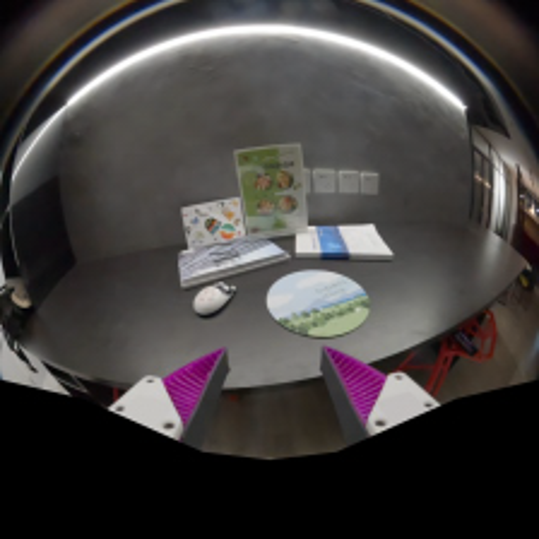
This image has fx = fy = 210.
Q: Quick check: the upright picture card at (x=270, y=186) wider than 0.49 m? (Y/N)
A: N.
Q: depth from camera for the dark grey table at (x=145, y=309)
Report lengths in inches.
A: 16.8 in from the camera.
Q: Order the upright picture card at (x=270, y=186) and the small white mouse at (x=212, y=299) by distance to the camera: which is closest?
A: Going with the small white mouse.
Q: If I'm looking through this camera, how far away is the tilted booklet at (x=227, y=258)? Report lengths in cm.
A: I'd estimate 60.0 cm.
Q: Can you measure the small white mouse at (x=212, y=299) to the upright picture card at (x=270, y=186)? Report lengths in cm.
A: roughly 42.5 cm
